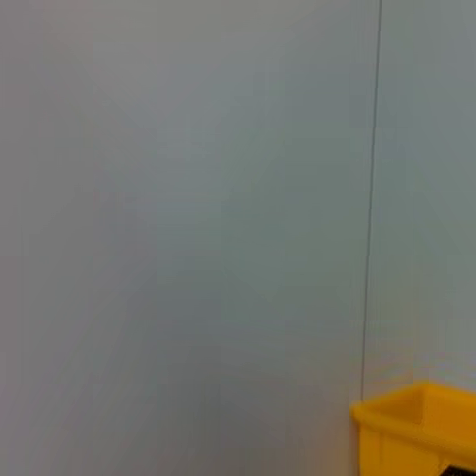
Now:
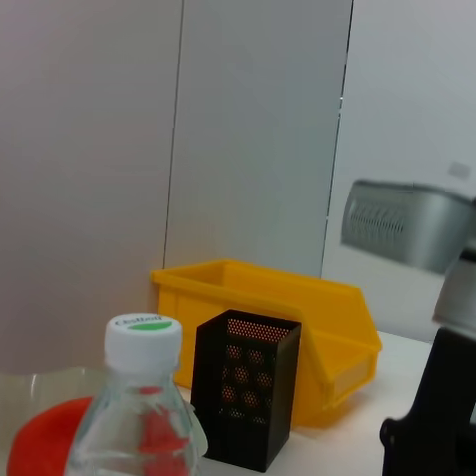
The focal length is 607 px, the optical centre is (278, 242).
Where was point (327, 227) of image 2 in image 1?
out of view
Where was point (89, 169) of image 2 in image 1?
[289, 309]
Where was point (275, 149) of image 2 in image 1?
[469, 254]
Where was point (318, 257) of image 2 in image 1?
out of view
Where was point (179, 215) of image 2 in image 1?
[375, 342]
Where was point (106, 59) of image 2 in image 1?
[303, 196]
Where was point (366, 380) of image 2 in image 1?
out of view
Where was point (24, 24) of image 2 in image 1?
[230, 178]
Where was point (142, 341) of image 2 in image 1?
out of view
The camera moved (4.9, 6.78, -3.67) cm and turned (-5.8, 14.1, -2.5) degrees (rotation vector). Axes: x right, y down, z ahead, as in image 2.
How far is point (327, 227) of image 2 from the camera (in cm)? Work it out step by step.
Match in image 1: out of view, so can't triangulate
Depth ≈ 99.9 cm
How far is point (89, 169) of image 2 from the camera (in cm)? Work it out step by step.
Match in image 1: (289, 309)
Lens distortion: small
Corrected for the turn = (289, 309) rotated by (5.8, -14.1, 2.5) degrees = (136, 245)
Shift in y = 245 - 169 = 76 px
Pixels from centre = 245 - 242 = 3 px
Depth = (focal length * move down - pixels from centre * move ahead) / shift = (607 * 6.78 - 3 * (-3.67)) / 76 = (4115.46 - (-11.01)) / 76 = 4126.47 / 76 = 54.3 cm
